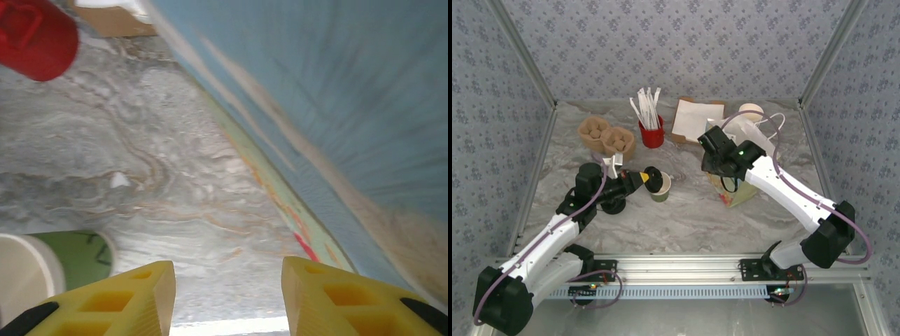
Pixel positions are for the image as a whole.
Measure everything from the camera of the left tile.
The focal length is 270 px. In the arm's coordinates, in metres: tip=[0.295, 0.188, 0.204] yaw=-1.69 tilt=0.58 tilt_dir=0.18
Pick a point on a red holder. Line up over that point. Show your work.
Red holder: at (35, 35)
Spot straight below the gripper: (263, 223)
Gap right in the picture ≈ -0.214 m
Gap up in the picture ≈ 0.192 m
Picture right, in the arm's axes = (cos(yaw), sin(yaw)) = (cos(-1.69), sin(-1.69)) = (-0.119, -0.993)
Picture up, in the arm's axes = (-sin(yaw), cos(yaw)) = (0.993, -0.119)
Move = gap right × picture right + gap up × picture up = -0.214 × (-0.119, -0.993) + 0.192 × (0.993, -0.119) = (0.216, 0.190) m
Target = tip + move = (0.295, 0.188) + (0.216, 0.190) = (0.511, 0.378) m
Length of the move = √(0.216² + 0.190²) = 0.288 m
Lined up before the move (within 0.02 m)? 0.288 ≥ 0.02, so no
